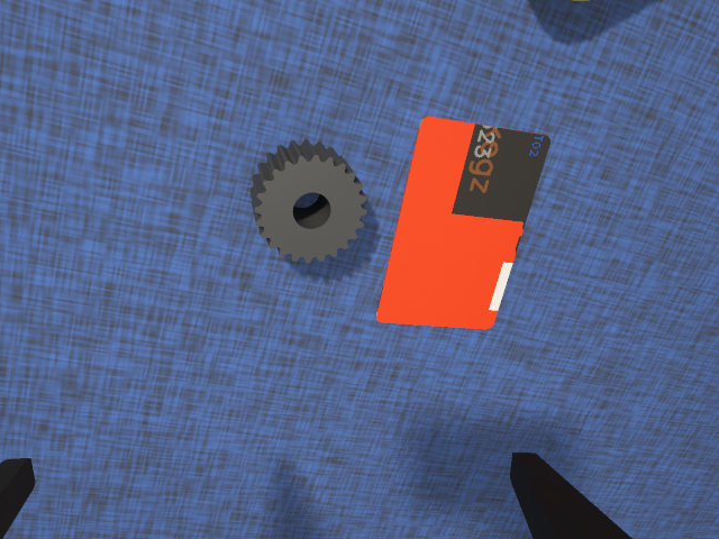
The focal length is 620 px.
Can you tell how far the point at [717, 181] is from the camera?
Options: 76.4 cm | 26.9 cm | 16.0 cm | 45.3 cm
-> 26.9 cm
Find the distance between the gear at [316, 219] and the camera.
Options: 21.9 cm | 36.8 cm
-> 21.9 cm
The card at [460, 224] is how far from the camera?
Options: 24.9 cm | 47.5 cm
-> 24.9 cm
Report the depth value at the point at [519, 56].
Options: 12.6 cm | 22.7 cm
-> 22.7 cm
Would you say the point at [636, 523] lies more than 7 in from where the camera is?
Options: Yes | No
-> Yes
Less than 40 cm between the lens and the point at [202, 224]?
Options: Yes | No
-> Yes
